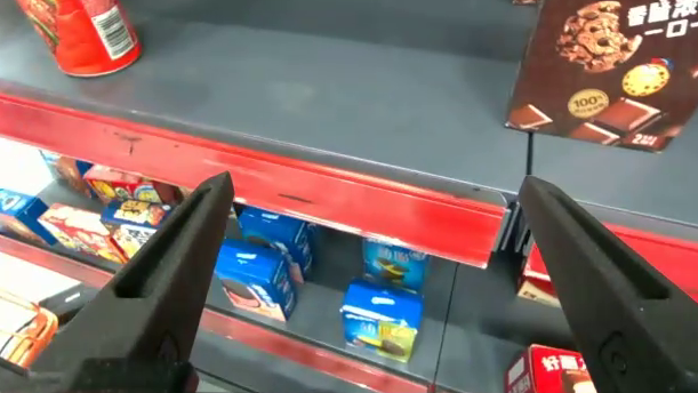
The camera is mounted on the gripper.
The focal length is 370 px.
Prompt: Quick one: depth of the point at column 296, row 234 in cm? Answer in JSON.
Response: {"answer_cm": 51.9}

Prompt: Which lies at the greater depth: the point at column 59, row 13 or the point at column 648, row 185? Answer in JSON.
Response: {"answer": "point at column 59, row 13"}

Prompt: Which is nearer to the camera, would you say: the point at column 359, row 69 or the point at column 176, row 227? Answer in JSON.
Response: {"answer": "point at column 176, row 227"}

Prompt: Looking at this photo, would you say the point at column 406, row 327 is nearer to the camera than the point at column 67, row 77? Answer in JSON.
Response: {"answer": false}

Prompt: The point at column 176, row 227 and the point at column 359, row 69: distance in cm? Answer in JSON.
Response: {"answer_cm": 23.8}

